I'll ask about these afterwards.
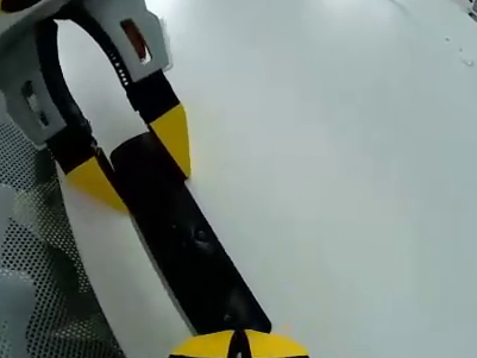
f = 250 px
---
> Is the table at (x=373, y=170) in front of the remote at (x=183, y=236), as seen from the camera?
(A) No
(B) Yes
(A) No
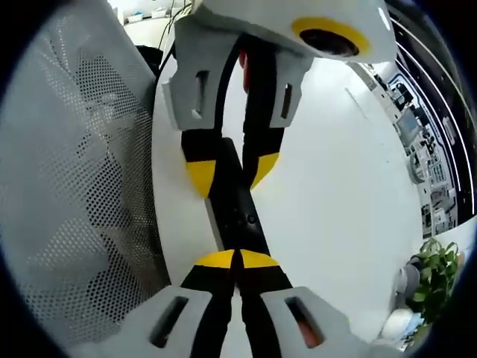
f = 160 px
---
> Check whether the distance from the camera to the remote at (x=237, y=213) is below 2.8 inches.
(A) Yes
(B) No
(B) No
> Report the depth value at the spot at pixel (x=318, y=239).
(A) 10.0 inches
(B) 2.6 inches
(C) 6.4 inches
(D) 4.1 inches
(C) 6.4 inches
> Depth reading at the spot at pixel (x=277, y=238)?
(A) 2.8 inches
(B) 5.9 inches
(B) 5.9 inches
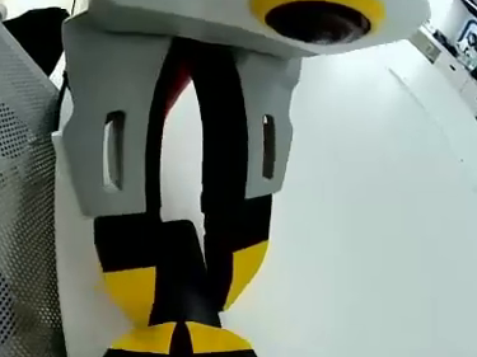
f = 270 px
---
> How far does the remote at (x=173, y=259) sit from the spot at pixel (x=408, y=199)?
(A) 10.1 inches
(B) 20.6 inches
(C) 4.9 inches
(A) 10.1 inches
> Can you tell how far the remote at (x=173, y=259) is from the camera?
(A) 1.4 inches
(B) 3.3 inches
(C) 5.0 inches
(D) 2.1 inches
(C) 5.0 inches
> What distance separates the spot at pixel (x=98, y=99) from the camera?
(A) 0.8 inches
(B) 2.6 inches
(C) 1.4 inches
(B) 2.6 inches
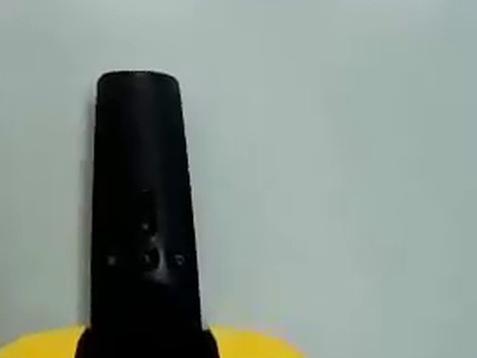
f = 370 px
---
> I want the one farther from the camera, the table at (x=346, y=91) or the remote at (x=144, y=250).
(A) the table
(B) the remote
(A) the table
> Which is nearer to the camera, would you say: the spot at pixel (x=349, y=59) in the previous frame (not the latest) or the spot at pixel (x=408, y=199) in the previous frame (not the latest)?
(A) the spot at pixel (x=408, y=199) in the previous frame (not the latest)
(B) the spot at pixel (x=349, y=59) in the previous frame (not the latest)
(A) the spot at pixel (x=408, y=199) in the previous frame (not the latest)
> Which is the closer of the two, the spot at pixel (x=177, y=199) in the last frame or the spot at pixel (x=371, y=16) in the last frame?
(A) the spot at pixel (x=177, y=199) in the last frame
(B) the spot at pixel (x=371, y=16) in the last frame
(A) the spot at pixel (x=177, y=199) in the last frame
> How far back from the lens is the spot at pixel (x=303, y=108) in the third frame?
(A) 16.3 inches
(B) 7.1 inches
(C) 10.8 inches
(C) 10.8 inches
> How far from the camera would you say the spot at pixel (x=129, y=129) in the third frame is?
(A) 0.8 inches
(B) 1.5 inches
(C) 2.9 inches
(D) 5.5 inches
(C) 2.9 inches
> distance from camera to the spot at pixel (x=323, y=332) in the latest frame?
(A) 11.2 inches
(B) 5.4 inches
(B) 5.4 inches
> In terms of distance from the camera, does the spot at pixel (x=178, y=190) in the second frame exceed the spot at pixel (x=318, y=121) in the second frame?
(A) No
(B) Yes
(A) No
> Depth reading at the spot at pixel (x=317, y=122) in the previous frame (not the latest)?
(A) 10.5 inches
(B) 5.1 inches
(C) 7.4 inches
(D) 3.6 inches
(A) 10.5 inches
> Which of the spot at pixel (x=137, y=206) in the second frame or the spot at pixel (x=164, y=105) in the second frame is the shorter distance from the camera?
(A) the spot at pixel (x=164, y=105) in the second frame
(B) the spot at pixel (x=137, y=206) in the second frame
(B) the spot at pixel (x=137, y=206) in the second frame
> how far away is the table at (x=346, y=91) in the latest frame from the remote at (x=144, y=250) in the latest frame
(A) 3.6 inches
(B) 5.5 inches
(B) 5.5 inches
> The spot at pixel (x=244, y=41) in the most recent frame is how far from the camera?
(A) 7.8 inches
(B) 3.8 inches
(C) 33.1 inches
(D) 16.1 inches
(A) 7.8 inches
